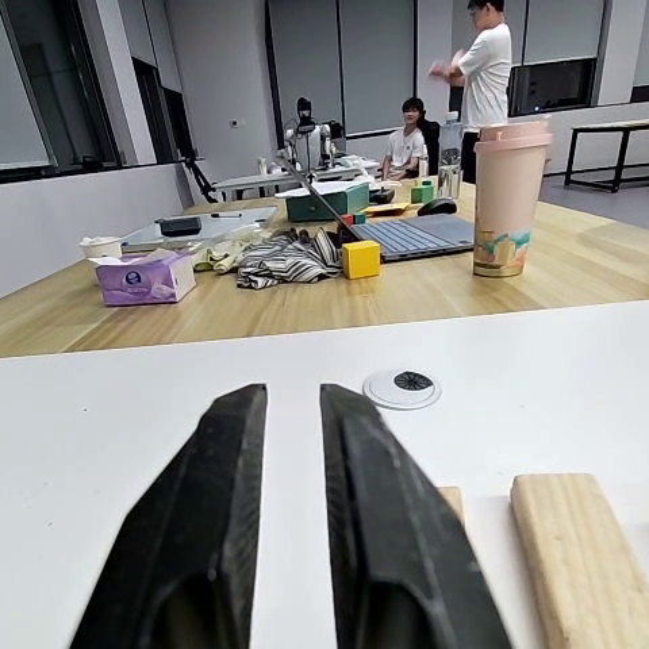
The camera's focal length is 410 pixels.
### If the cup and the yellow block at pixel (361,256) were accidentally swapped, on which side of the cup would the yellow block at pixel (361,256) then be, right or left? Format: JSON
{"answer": "right"}

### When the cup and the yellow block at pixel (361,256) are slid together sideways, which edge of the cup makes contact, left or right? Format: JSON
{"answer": "left"}

